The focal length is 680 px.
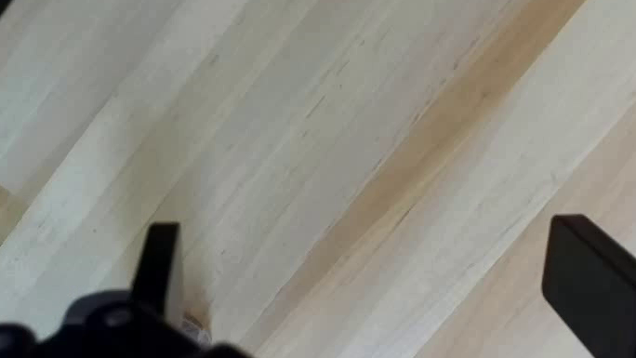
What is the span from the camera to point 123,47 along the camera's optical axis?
1.422 ft

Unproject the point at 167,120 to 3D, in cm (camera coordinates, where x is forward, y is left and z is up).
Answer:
(44.3, 10.0, 3.9)

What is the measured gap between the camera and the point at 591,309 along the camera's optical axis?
0.15m

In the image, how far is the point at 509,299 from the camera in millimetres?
480

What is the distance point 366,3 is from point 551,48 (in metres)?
0.12

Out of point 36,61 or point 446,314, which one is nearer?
point 36,61

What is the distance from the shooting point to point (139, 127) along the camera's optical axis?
442 mm

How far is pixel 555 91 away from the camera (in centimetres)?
46.0

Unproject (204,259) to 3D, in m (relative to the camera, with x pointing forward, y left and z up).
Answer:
(0.460, 0.078, -0.055)

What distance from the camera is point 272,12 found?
1.437 feet

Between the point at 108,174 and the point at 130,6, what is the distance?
4.44 inches

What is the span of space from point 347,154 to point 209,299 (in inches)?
5.39

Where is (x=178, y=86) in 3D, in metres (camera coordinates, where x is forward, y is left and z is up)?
(0.440, 0.093, 0.061)

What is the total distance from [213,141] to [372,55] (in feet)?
0.39

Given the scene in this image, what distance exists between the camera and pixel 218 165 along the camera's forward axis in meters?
0.45

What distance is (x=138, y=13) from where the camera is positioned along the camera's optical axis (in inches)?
16.96

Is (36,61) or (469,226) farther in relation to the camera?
(469,226)

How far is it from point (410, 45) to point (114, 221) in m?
0.23

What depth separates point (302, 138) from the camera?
1.483ft

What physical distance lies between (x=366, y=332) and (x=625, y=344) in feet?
1.15
